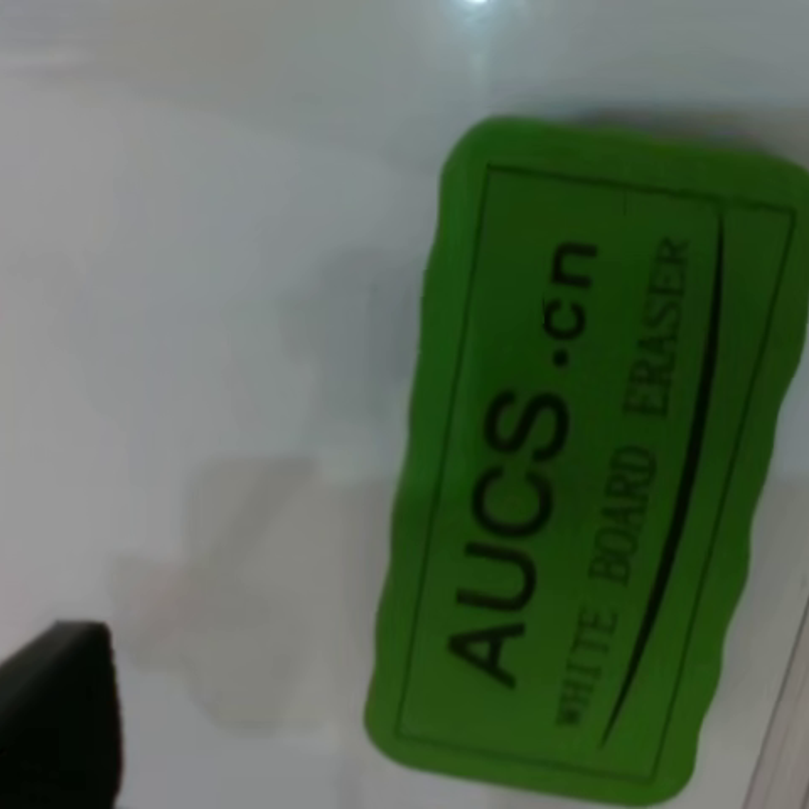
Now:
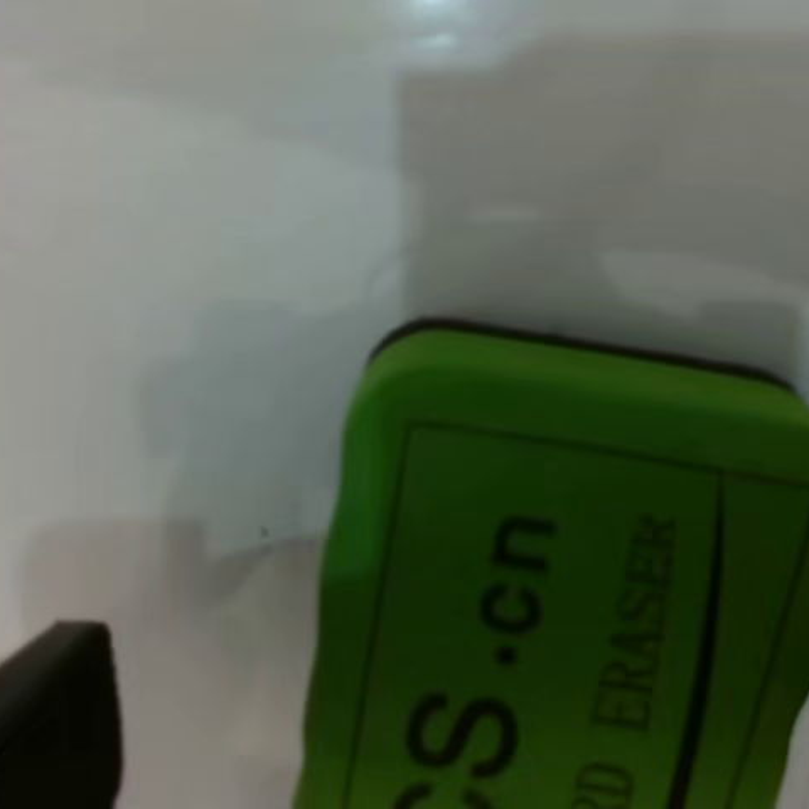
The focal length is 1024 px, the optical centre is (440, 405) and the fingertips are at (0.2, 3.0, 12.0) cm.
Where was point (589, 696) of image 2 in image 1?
[621, 390]
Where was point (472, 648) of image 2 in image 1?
[535, 352]
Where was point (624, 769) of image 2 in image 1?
[648, 450]
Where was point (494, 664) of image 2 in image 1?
[551, 365]
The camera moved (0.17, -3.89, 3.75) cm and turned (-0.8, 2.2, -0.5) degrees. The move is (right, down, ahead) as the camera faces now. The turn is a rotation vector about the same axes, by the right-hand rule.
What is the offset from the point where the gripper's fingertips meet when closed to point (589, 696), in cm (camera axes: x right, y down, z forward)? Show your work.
Match in image 1: (621, 390)
Lens distortion: small
Corrected for the turn = (621, 390) rotated by (0.8, -2.2, 0.5) degrees = (581, 377)
Parallax in y = 377 - 696 = -319 px
Pixels from centre = 377 - 405 = -28 px
Depth = (focal length * move down - pixels from centre * move ahead) / parallax = (1024 * (-3.89) - (-28) * 3.75) / (-319) = (-3983.36 - (-105)) / (-319) = -3878.36 / (-319) = 12.2 cm
Right of the camera = (x - centre x) * depth / focal length = (589 - 440) * 12.2 / 1024 = 1.8 cm
Down from the camera = (y - centre y) * depth / focal length = (696 - 405) * 12.2 / 1024 = 3.5 cm
From the fingertips = (right, down, depth) - fingertips = (1.8, 3.5, 12.2) - (0.2, 3.0, 12.0) = (1.6, 0.5, 0.2) cm
Between the fingers? yes
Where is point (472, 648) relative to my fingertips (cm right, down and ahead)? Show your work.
Match in image 1: (535, 352)
Lens distortion: small
Corrected for the turn = (535, 352) rotated by (0.8, -2.2, 0.5) degrees = (496, 338)
Parallax in y = 338 - 648 = -310 px
Pixels from centre = 338 - 405 = -67 px
Depth = (focal length * move down - pixels from centre * move ahead) / parallax = (1024 * (-3.89) - (-67) * 3.75) / (-310) = (-3983.36 - (-251.25)) / (-310) = -3732.11 / (-310) = 12.0 cm
Right of the camera = (x - centre x) * depth / focal length = (472 - 440) * 12.0 / 1024 = 0.4 cm
Down from the camera = (y - centre y) * depth / focal length = (648 - 405) * 12.0 / 1024 = 2.8 cm
From the fingertips = (right, down, depth) - fingertips = (0.4, 2.8, 12.0) - (0.2, 3.0, 12.0) = (0.2, -0.2, 0.0) cm
Between the fingers? yes
